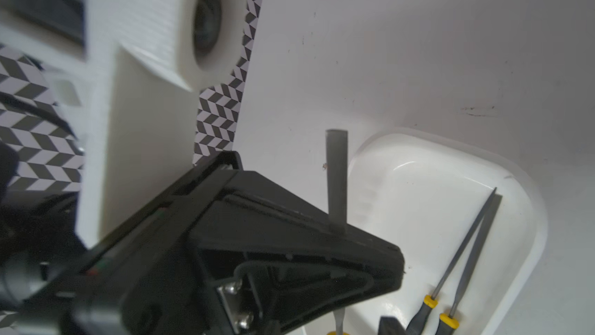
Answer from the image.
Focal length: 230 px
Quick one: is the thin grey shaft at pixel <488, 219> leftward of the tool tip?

no

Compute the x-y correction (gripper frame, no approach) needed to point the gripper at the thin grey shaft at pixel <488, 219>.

right: 16.6 cm and down: 3.0 cm

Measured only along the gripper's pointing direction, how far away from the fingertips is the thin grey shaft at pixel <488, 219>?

11.8 cm

